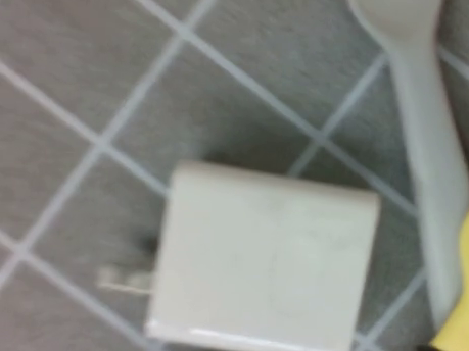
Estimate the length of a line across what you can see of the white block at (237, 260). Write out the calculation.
True size ≈ 5.4 cm
Edge pixels: (160, 247), (364, 282)
Size in pixels = √((364 - 160)² + (282 - 247)²) = 207 px
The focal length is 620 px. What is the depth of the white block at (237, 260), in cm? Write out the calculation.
Distance = focal length · true size / size in pixels = 620 · 5.4 / 207 = 16.2 cm
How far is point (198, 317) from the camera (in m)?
0.161
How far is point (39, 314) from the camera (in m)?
0.193
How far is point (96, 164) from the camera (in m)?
0.186
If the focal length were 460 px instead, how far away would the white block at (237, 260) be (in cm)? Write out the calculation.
Distance = focal length · true size / size in pixels = 460 · 5.4 / 207 = 12.0 cm
